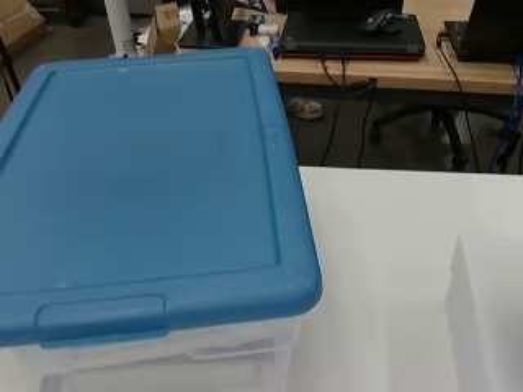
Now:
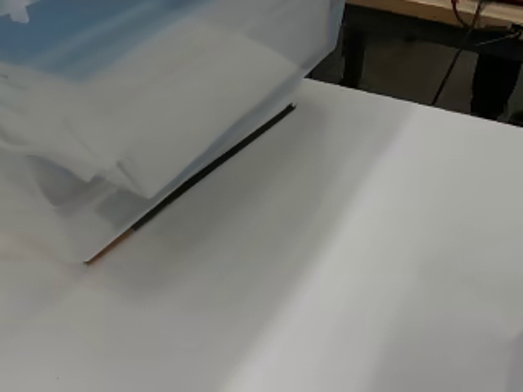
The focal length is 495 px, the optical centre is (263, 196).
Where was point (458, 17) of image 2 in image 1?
[331, 79]
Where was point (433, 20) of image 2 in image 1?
[314, 84]
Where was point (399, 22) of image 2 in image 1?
[288, 88]
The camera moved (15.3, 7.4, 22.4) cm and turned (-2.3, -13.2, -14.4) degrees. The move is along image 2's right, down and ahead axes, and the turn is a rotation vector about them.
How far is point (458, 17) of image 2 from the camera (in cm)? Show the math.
Match in image 1: (331, 79)
Lens distortion: small
Corrected for the turn = (331, 79) rotated by (2.3, 13.2, 14.4) degrees = (486, 86)
Disparity in y = 86 - 17 = 69 px
Pixels from centre = 86 - 196 = -110 px
Depth = (focal length * move down - pixels from centre * move ahead) / disparity = (495 * 7.4 - (-110) * 22.4) / 69 = (3663 - (-2464)) / 69 = 6127 / 69 = 88.8 cm
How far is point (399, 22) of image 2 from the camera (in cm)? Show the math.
Match in image 1: (288, 88)
Lens distortion: small
Corrected for the turn = (288, 88) rotated by (2.3, 13.2, 14.4) degrees = (436, 87)
Disparity in y = 87 - 22 = 65 px
Pixels from centre = 87 - 196 = -109 px
Depth = (focal length * move down - pixels from centre * move ahead) / disparity = (495 * 7.4 - (-109) * 22.4) / 65 = (3663 - (-2441.6)) / 65 = 6104.6 / 65 = 93.9 cm
